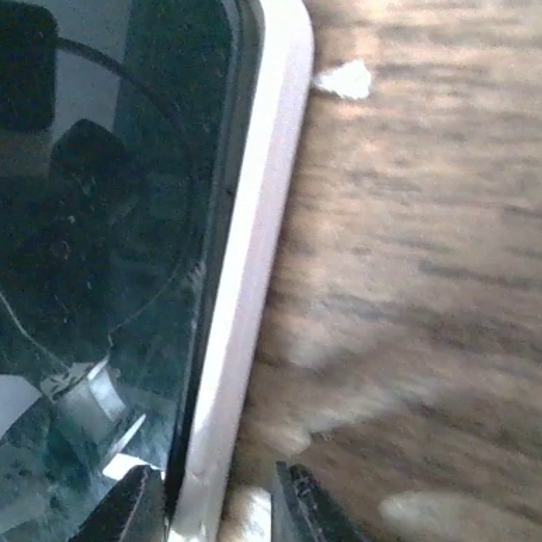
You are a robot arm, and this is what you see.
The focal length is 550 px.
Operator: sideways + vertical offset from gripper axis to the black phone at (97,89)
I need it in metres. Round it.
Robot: Go 0.02m to the left and 0.06m up.
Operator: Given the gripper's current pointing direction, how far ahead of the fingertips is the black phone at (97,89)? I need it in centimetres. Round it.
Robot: 3cm in the pointing direction.
